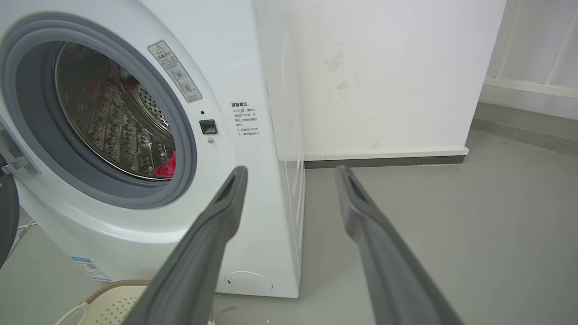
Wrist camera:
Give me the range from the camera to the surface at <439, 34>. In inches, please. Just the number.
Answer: 27.9
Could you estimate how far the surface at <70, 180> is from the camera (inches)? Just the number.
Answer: 16.7
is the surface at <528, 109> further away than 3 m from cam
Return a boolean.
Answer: False
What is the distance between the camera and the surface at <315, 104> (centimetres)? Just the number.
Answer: 88.6
